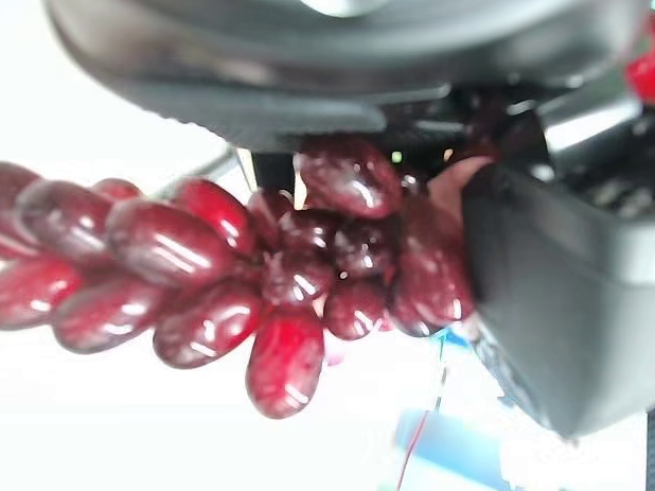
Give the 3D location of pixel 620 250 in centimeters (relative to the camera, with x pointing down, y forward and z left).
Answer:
(0.1, 4.2, -4.0)

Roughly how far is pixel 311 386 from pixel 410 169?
66mm

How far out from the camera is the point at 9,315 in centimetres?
7.7

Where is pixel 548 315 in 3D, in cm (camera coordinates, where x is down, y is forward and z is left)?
(1.3, 5.7, -4.1)

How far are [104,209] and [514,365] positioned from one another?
11.0 centimetres

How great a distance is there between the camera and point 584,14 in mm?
40

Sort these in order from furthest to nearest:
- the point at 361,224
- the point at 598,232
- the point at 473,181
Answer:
the point at 361,224, the point at 473,181, the point at 598,232

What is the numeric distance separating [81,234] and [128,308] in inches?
0.85

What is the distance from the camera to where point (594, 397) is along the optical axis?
0.06 metres

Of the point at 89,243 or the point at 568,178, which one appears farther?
the point at 89,243

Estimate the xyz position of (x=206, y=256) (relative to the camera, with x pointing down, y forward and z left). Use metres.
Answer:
(0.003, 0.079, 0.029)

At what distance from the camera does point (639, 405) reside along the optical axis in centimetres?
6.6

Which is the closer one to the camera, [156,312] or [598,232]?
[598,232]

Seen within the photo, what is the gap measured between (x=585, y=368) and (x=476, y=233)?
0.03 metres

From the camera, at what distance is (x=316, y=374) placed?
77 millimetres

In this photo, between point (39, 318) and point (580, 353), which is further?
point (39, 318)

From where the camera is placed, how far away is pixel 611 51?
0.143 ft

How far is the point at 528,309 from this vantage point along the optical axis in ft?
0.20

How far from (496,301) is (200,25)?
0.07 metres

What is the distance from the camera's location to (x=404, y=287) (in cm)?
8.3

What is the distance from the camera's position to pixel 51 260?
80 millimetres

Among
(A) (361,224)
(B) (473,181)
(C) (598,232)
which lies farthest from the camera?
(A) (361,224)
